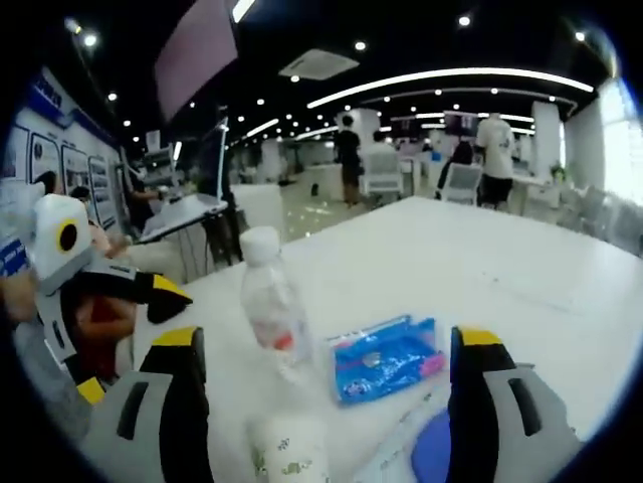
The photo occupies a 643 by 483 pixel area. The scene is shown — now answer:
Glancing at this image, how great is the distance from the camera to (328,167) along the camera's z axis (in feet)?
15.417

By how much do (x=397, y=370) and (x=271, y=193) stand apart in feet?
6.312

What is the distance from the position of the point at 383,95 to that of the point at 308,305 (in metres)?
5.500

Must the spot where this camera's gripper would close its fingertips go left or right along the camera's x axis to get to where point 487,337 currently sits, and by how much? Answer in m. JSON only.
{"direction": "right", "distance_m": 0.067}

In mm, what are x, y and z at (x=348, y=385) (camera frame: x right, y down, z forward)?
(23, 151, 178)

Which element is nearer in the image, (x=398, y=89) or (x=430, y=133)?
(x=398, y=89)

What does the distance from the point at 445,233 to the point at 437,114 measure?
5.307 m

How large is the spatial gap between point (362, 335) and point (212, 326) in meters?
0.238

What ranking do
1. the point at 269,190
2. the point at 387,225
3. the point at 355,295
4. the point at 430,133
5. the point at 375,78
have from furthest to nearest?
1. the point at 430,133
2. the point at 375,78
3. the point at 269,190
4. the point at 387,225
5. the point at 355,295

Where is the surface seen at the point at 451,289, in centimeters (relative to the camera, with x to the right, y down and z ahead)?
(22.1, 9.1, 32.1)

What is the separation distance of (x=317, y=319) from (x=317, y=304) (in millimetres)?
36

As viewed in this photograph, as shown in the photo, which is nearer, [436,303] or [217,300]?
[436,303]

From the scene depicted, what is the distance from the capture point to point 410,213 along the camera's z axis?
2.488 feet

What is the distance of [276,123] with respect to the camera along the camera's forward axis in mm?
4648

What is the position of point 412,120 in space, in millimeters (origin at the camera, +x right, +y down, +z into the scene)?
(1349, -1826, 2777)

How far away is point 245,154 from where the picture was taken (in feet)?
15.632

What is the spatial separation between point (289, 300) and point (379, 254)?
0.348 m

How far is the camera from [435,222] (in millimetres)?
640

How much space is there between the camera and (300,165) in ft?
16.567

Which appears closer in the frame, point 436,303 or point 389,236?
point 436,303

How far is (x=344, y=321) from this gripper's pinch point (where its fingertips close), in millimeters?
181

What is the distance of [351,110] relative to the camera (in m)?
4.690

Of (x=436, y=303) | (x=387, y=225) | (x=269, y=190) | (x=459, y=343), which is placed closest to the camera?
(x=459, y=343)

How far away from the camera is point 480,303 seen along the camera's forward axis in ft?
0.886

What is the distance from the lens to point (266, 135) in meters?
4.711

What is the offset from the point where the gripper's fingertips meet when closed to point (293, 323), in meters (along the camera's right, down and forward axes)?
(-0.039, 0.020, 0.048)

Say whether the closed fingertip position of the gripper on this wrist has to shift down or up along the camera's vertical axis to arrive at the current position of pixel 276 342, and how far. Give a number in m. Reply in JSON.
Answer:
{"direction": "down", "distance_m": 0.041}
